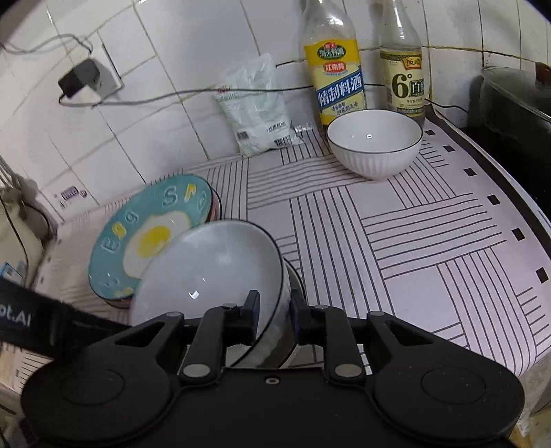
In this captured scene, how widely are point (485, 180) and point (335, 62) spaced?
25.7 centimetres

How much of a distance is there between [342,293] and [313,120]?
1.058 ft

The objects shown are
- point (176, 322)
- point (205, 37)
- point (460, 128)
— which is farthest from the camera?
point (460, 128)

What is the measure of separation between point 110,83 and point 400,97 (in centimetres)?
46.7

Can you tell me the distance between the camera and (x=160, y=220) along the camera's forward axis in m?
0.334

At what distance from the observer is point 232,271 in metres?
0.172

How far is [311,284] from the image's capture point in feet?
0.780

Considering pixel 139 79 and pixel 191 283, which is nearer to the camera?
pixel 191 283

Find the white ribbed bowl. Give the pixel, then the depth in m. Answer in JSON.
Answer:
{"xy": [374, 145], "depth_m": 0.307}

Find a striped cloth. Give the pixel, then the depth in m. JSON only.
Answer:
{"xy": [396, 241], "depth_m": 0.238}

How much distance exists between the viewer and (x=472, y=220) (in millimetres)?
223

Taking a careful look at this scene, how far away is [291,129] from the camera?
0.379 meters

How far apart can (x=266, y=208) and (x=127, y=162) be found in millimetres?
325

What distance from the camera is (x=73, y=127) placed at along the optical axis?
0.349 m

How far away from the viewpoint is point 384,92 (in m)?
0.366

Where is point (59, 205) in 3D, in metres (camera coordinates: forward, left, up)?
(0.477, 0.545, 0.081)

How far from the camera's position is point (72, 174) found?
16.77 inches

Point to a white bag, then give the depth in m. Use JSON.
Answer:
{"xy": [257, 110], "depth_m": 0.345}

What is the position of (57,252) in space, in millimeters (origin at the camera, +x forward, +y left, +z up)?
(442, 507, -34)

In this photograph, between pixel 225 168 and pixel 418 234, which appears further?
pixel 225 168
